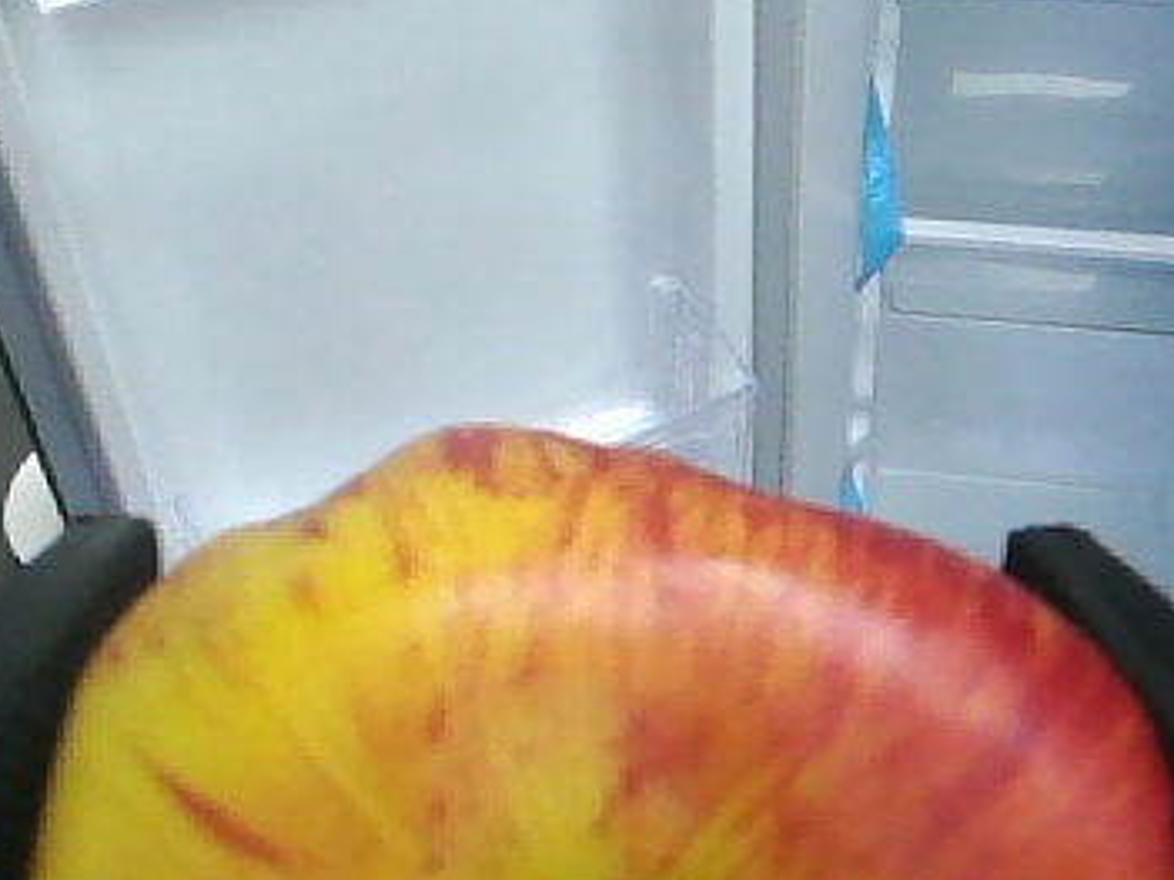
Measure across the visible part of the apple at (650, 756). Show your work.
Real size ≈ 5.9 cm
Edges: (61, 756), (1162, 756)
Size in pixels = 1162 − 61 = 1101 px
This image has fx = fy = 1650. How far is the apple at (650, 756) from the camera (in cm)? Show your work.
Depth = focal length × real size / size in pixels = 1650 × 5.9 / 1101 = 8.8 cm
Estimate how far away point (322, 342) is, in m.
0.75
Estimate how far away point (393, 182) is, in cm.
71.9
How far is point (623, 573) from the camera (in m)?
0.09
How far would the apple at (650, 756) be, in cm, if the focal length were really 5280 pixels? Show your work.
Depth = focal length × real size / size in pixels = 5280 × 5.9 / 1101 = 28.3 cm
